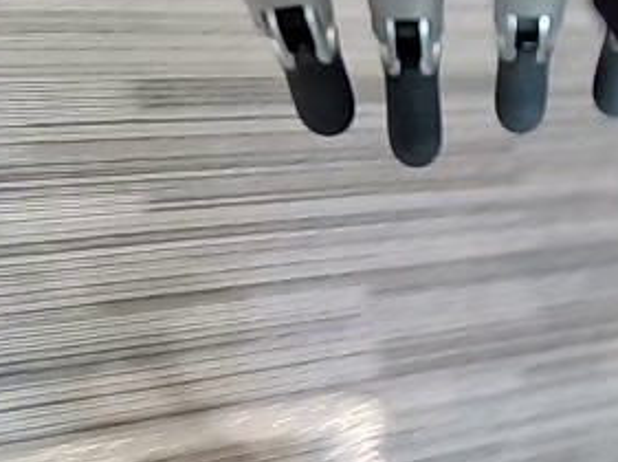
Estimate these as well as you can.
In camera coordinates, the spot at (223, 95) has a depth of 26 in.
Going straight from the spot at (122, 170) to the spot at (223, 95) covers 4 in.
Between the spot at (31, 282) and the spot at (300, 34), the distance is 20 in.
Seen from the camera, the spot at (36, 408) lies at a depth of 22 in.
